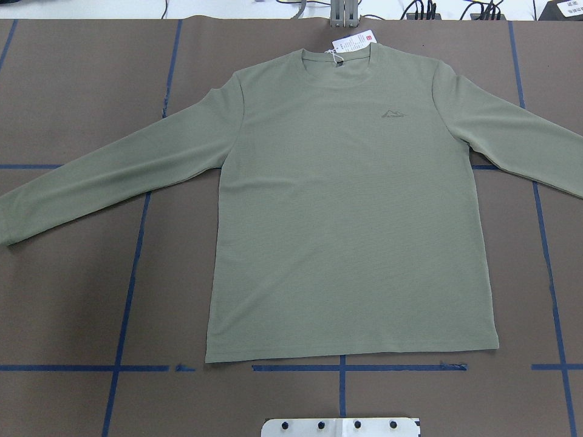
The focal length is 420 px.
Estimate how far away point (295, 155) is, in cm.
90.3
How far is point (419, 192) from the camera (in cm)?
88.1
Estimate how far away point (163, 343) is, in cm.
76.6
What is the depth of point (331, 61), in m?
0.986
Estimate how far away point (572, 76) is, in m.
0.983
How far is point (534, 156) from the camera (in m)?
0.907
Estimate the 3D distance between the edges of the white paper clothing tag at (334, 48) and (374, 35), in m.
0.104
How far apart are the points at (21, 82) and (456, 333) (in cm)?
110.0
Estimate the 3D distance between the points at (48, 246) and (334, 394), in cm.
62.1
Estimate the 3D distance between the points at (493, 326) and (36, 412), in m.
0.810
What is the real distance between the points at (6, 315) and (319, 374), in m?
0.585
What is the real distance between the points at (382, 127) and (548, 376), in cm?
58.6
